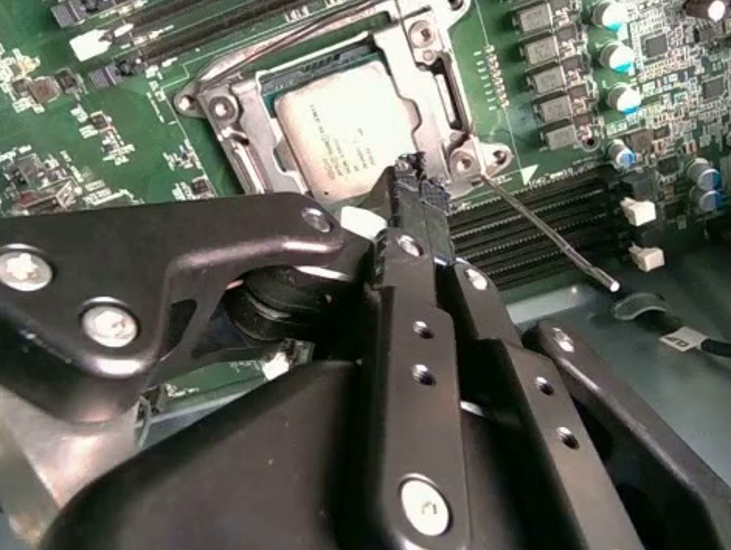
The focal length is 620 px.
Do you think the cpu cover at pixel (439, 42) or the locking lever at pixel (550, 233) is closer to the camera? cpu cover
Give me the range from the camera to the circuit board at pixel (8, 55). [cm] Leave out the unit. 19.7
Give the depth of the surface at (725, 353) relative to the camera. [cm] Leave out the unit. 19.5
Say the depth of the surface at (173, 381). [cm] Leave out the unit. 27.1
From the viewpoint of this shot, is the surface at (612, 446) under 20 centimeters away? Yes.
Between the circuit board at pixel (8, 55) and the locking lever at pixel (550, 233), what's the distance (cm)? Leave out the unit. 19.8
